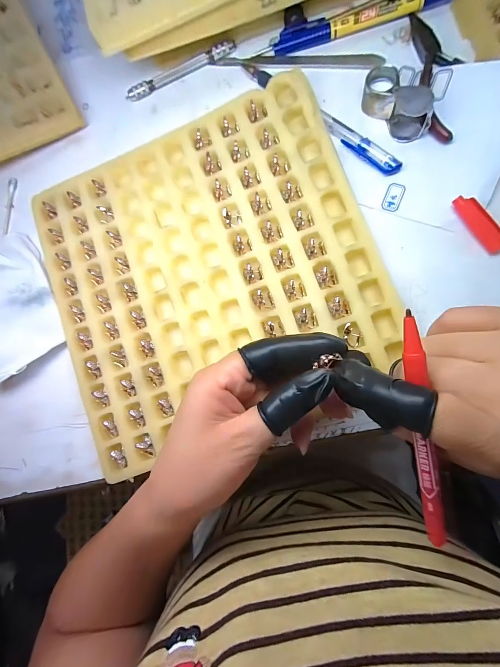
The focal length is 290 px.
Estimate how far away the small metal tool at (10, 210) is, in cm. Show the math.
Edge pixels: (13, 177), (7, 234)
Real span across the view ~ 5.6 cm
Span in pixels = sqrt((13 - 7)**2 + (234 - 177)**2) = 57 px
Distance = focal length * real span / span in pixels = 290 * 5.6 / 57 = 28.5 cm
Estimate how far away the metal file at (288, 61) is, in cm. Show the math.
Edge pixels: (214, 62), (385, 61)
Real span across the view ~ 14.8 cm
Span in pixels = sqrt((385 - 214)**2 + (62 - 61)**2) = 171 px
Distance = focal length * real span / span in pixels = 290 * 14.8 / 171 = 25.1 cm
